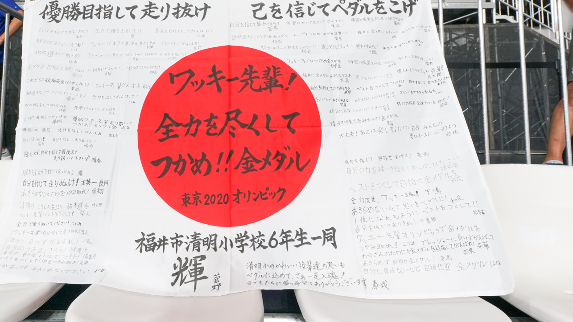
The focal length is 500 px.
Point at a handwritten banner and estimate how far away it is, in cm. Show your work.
Pixel: (245, 150)
Edges: (18, 132), (477, 167)
Size in pixels = √((477 − 18)² + (167 − 132)²) = 460 px
True size ≈ 114.6 cm
Depth = focal length × true size ÷ size in pixels = 500 × 114.6 ÷ 460 = 124.6 cm
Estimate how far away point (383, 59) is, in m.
1.299
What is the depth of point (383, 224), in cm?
118.0
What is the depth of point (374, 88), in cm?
127.7
